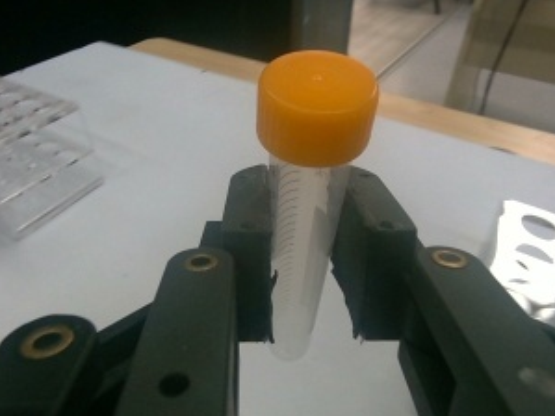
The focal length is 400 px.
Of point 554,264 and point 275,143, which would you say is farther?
point 554,264

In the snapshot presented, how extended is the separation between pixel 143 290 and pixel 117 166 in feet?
0.47

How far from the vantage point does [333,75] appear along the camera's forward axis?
0.223ft

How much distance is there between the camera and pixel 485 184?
1.090ft

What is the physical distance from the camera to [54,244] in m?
0.28

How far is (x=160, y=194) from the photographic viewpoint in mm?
323

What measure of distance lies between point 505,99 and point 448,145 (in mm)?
1813

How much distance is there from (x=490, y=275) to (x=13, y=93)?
347 mm

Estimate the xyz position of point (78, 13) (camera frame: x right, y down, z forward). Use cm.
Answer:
(-54.4, -53.2, 108.5)

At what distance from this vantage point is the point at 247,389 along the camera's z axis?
0.20 metres

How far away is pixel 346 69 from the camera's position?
0.227 ft

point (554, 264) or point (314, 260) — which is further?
point (554, 264)

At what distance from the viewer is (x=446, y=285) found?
66 millimetres

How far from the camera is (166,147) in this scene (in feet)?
1.22

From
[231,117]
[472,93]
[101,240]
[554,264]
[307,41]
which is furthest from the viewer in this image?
[307,41]

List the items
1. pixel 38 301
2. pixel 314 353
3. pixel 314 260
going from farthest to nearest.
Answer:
pixel 38 301 → pixel 314 353 → pixel 314 260

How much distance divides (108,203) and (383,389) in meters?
0.23

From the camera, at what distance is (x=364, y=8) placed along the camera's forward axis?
10.299ft

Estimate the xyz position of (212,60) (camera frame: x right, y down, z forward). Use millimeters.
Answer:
(-93, -212, 576)

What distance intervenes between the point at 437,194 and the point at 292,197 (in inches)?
10.89

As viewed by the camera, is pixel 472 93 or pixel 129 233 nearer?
pixel 129 233

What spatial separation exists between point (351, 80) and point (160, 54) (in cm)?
59.5

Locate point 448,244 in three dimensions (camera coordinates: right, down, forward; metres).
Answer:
(0.119, 0.025, 0.283)
